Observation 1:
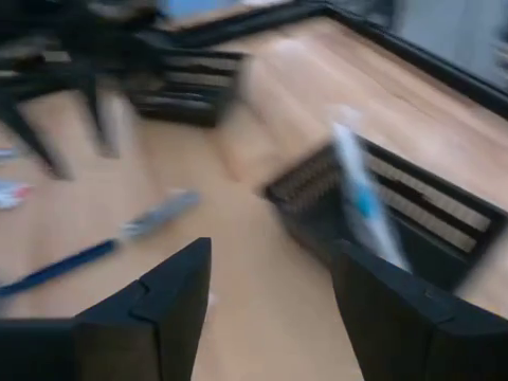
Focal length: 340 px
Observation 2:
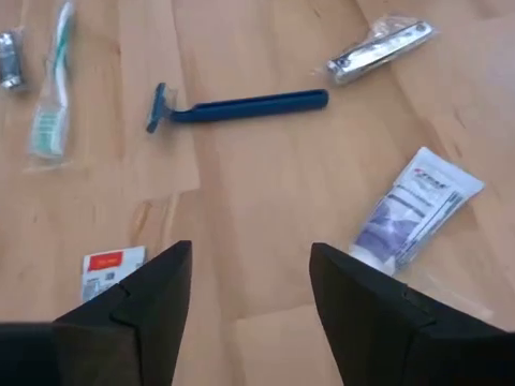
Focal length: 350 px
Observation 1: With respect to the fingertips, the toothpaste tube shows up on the left side of the frame.
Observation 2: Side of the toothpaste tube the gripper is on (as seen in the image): left
